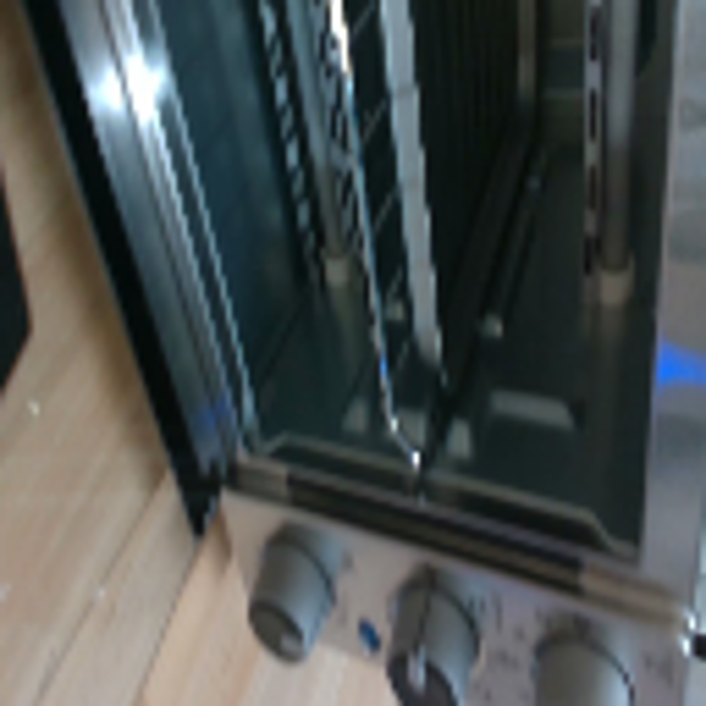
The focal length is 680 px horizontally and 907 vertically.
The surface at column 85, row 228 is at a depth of 0.25 m.
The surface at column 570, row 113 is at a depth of 0.40 m.
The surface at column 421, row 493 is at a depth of 0.26 m.
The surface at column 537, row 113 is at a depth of 0.40 m.
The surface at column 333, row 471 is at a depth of 0.28 m.
